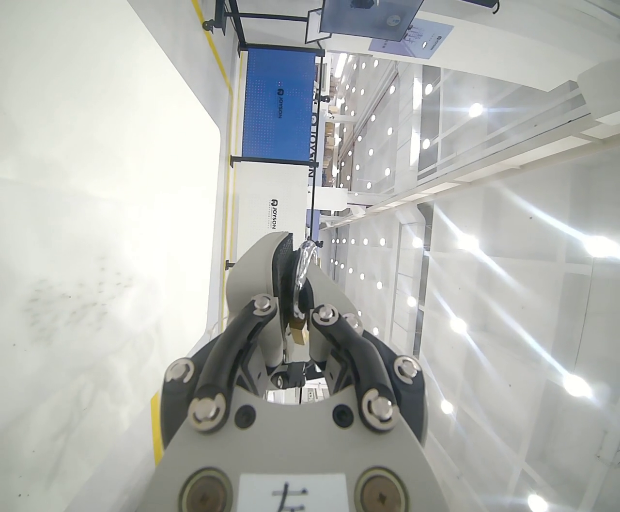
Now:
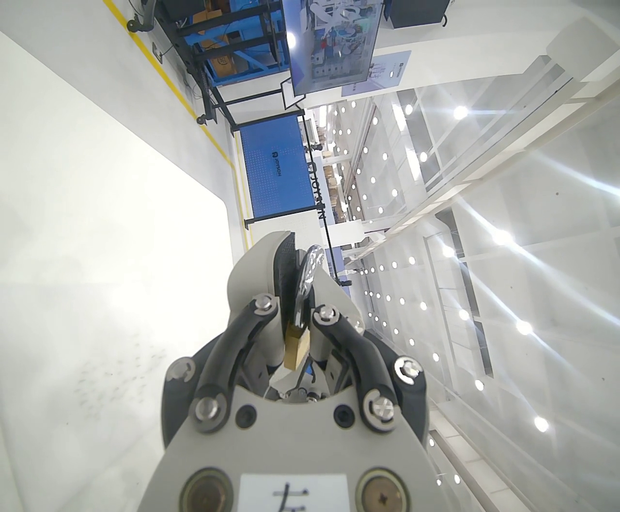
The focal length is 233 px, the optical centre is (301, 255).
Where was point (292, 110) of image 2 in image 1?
[311, 47]
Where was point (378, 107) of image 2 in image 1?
[399, 75]
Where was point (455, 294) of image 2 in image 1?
[409, 281]
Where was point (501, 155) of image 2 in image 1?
[496, 166]
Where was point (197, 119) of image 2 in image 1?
[204, 23]
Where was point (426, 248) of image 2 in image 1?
[399, 234]
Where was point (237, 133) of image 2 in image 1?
[244, 53]
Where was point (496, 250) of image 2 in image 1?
[458, 253]
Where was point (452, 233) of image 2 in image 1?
[426, 226]
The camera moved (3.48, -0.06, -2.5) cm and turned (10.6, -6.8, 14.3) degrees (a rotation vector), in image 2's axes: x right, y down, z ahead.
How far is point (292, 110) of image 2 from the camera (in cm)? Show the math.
In image 1: (311, 47)
Lens distortion: too large to triangulate
Depth: about 335.4 cm
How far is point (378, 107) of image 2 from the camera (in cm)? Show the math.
In image 1: (399, 75)
Lens distortion: too large to triangulate
Depth: about 735.6 cm
